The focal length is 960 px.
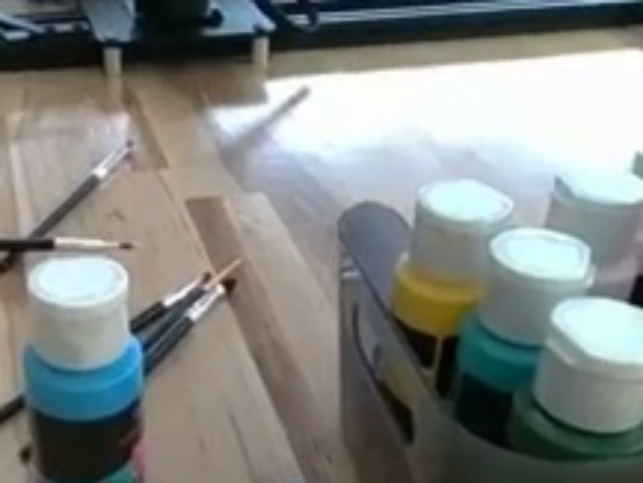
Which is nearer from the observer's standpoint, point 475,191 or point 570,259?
point 570,259

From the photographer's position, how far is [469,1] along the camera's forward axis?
823 mm

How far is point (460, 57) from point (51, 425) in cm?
55.1

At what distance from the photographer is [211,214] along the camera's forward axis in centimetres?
50.3

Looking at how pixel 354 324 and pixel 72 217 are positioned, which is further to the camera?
pixel 72 217

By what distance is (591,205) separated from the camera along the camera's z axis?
30.9 cm

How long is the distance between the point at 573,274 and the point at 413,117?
1.238 feet

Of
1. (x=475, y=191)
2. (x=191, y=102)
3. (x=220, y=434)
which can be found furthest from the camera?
(x=191, y=102)

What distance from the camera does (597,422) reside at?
0.25 m

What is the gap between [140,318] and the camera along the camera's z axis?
0.41 metres

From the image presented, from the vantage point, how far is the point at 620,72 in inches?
29.02

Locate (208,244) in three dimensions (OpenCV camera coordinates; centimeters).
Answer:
(-5.7, 0.2, 47.5)

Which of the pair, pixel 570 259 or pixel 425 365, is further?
pixel 425 365

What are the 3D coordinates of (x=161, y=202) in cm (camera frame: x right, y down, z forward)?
(-8.7, -2.1, 51.2)

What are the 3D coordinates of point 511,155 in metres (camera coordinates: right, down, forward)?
(0.105, -0.048, 0.598)

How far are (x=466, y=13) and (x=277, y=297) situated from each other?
414 millimetres

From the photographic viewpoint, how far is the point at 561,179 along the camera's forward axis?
0.32m

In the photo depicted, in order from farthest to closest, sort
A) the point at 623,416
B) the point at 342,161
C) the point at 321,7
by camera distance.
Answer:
the point at 321,7
the point at 342,161
the point at 623,416

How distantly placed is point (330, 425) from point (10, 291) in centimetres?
16.5

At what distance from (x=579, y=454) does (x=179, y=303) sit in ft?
0.71

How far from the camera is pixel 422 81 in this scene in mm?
699

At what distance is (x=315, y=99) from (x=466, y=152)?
4.46 inches

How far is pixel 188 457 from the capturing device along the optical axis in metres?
0.34
